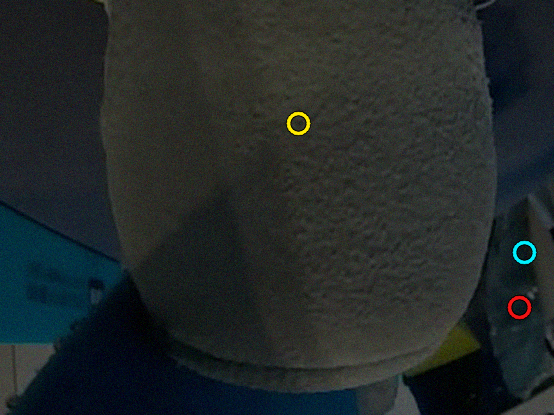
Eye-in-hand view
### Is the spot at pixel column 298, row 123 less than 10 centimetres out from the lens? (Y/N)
Y

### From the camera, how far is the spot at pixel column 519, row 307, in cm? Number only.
207

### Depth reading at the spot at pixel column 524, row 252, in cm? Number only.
214

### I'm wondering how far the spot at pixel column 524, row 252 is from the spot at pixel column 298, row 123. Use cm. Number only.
261

